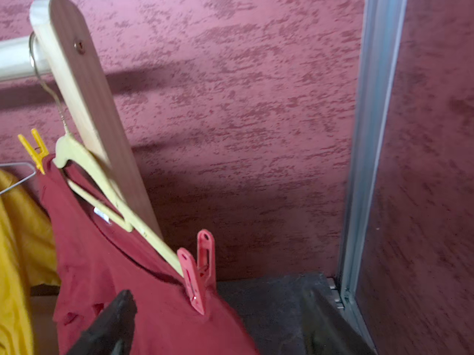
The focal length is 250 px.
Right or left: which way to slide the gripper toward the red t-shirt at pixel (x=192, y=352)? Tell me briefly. Looks like left.
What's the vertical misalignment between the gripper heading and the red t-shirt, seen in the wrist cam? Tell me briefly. Estimate: 12.3 cm down.
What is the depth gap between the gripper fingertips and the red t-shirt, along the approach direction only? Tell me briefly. Roughly 5.0 cm ahead of the tips.
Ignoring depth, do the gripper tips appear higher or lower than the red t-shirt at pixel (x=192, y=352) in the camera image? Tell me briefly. In the camera image, the gripper tips appear higher than the red t-shirt at pixel (x=192, y=352).
